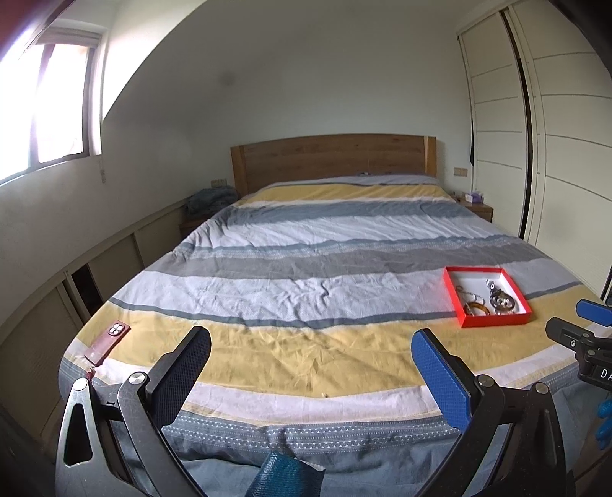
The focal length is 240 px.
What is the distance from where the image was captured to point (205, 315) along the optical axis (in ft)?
1.70

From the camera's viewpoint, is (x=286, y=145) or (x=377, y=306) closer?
(x=377, y=306)

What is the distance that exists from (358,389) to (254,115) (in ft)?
7.11

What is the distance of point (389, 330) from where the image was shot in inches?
17.38

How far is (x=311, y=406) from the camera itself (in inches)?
12.29

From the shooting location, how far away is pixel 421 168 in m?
1.85

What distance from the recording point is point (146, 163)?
131.5 centimetres

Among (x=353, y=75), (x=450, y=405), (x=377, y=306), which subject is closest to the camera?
(x=450, y=405)

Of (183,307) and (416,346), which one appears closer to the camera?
(416,346)

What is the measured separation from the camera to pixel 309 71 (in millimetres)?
1599

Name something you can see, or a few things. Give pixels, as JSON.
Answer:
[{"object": "red-cased phone", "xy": [109, 338]}]

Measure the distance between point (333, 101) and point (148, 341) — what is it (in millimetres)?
2105

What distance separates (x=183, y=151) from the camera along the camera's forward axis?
5.760ft

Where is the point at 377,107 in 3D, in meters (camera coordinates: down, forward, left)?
(-1.354, 1.707, -0.579)

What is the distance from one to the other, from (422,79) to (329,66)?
2.877 ft

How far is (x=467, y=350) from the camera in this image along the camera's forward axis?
0.36 meters

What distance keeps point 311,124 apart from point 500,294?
1.91m

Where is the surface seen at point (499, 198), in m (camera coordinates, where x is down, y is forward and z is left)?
(-0.548, 1.532, -1.646)
